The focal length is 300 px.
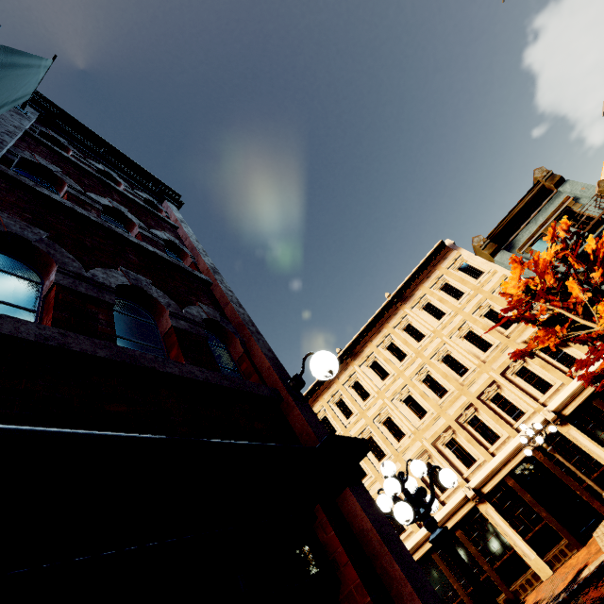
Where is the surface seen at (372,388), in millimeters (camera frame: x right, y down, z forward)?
(4391, 5393, 18859)

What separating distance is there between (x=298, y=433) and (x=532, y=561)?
52.8ft

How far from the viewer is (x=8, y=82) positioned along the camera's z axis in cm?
274

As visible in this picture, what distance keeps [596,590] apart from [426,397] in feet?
29.5

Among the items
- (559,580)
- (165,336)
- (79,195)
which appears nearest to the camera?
(165,336)

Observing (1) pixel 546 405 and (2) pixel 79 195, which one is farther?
(1) pixel 546 405

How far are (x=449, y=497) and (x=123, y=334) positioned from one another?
17.5m

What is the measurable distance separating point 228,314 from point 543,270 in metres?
14.8

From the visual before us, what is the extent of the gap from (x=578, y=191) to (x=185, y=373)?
21511 millimetres

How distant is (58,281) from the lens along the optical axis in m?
2.29

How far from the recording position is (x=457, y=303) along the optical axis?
17.9m

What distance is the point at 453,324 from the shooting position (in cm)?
1755

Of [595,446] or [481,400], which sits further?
[481,400]

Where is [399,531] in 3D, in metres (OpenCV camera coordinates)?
(4.96, 11.68, 15.34)

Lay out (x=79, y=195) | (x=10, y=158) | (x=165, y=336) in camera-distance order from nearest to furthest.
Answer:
(x=165, y=336), (x=10, y=158), (x=79, y=195)

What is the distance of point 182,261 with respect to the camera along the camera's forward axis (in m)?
5.55

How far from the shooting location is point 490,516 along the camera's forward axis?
13516 mm

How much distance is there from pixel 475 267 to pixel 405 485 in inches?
658

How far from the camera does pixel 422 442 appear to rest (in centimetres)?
1611

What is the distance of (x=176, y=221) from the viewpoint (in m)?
6.85

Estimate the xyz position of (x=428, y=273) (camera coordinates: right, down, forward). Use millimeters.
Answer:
(8235, -1868, 19594)

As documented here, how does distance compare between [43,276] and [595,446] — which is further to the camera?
[595,446]

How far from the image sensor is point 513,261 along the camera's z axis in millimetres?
13750
